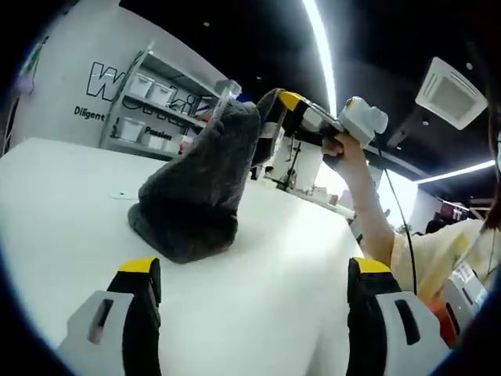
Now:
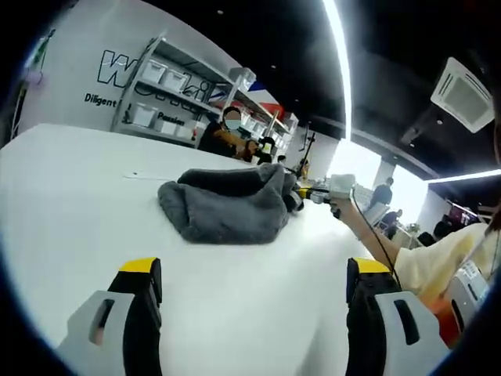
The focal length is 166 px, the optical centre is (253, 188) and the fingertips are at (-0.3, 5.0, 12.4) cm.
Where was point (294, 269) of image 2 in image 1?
[290, 273]
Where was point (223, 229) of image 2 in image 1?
[204, 242]
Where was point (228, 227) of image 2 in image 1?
[209, 240]
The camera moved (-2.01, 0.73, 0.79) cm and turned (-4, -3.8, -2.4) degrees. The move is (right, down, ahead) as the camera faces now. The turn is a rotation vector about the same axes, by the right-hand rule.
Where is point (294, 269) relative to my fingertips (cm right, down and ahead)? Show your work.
Match in image 1: (290, 273)
Lens distortion: too large to triangulate
Depth ≈ 22.6 cm
Right of the camera ≈ 6.3 cm
Down from the camera ≈ 12.3 cm
Offset = (right, down, depth) - fingertips = (6.3, 12.3, 22.6) - (-0.3, 5.0, 12.4) = (6.6, 7.3, 10.2) cm
Would closing now pinch that exact spot? no
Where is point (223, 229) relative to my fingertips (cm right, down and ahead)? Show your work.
Match in image 1: (204, 242)
Lens distortion: too large to triangulate
Depth ≈ 22.5 cm
Right of the camera ≈ -4.2 cm
Down from the camera ≈ 5.7 cm
Offset = (right, down, depth) - fingertips = (-4.2, 5.7, 22.5) - (-0.3, 5.0, 12.4) = (-3.9, 0.7, 10.1) cm
Would closing now pinch that exact spot? no
